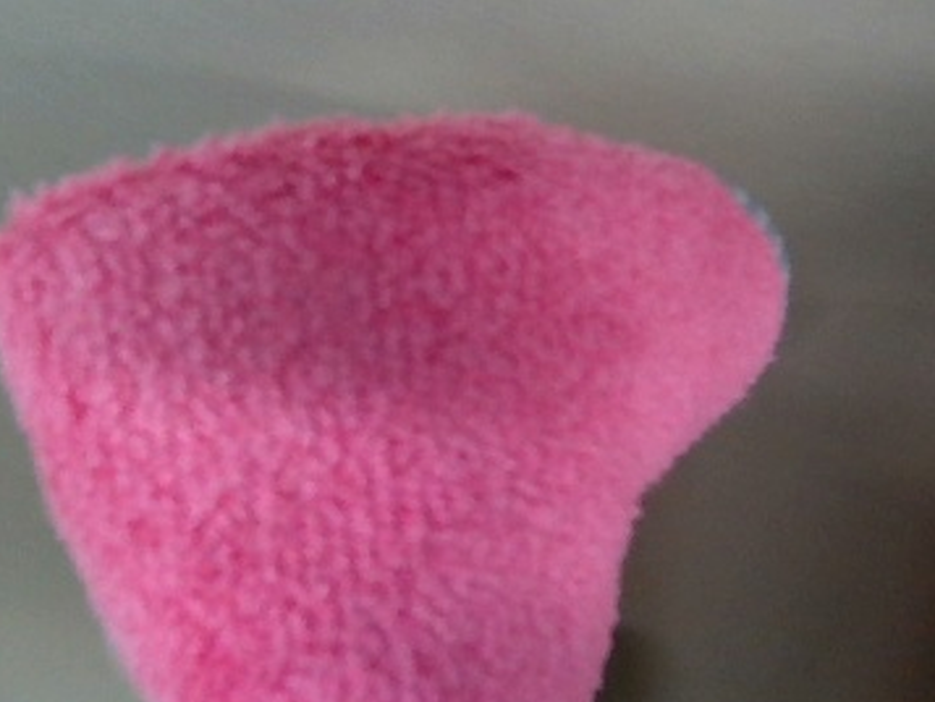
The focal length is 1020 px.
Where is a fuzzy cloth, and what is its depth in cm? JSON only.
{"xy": [365, 488], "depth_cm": 9.1}
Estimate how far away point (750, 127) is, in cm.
17.2
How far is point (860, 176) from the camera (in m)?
0.173
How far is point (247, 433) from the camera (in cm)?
9.1
